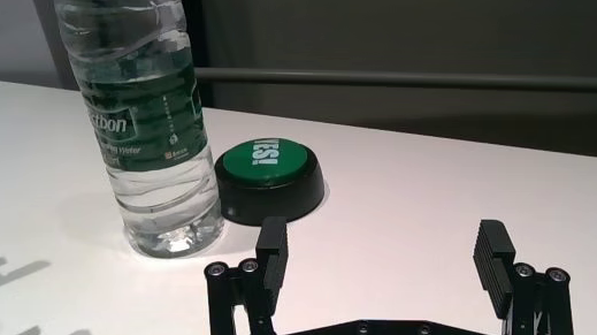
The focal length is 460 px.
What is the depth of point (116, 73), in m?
0.233
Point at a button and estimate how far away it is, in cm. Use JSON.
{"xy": [270, 172], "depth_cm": 33.3}
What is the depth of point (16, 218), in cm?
34.3
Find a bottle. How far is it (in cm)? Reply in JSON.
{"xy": [137, 80], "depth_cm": 23.9}
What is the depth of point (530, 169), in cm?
40.3
